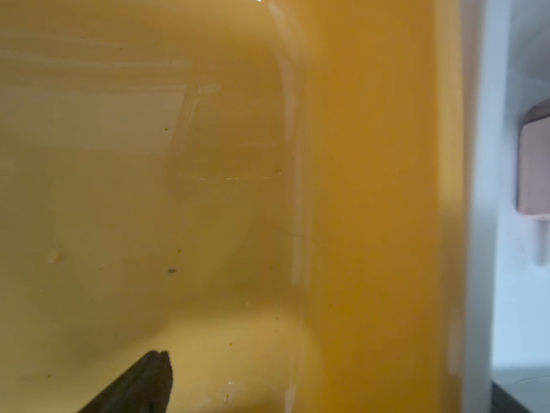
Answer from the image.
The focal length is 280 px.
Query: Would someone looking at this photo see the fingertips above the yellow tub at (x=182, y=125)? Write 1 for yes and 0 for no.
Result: 0
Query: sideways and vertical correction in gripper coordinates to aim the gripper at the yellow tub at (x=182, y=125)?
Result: Left: 4.6 centimetres and up: 6.3 centimetres
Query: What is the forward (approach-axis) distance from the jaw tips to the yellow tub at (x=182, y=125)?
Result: Approx. 5.2 centimetres
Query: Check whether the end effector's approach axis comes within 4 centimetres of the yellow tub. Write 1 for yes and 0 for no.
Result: 0
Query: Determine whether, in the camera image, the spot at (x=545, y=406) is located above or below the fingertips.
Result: Below
